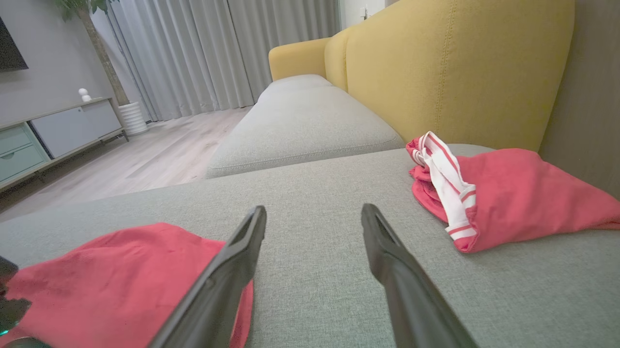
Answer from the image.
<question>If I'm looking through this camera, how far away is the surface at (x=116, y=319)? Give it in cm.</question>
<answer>16.7 cm</answer>
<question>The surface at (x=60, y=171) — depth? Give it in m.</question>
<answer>2.136 m</answer>
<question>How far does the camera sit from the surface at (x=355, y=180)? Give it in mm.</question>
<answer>355 mm</answer>
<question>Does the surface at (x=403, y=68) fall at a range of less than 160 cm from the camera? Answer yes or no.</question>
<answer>yes</answer>
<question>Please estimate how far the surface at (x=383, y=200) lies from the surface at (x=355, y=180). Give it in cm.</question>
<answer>7.0 cm</answer>
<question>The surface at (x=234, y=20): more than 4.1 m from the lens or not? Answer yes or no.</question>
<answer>no</answer>
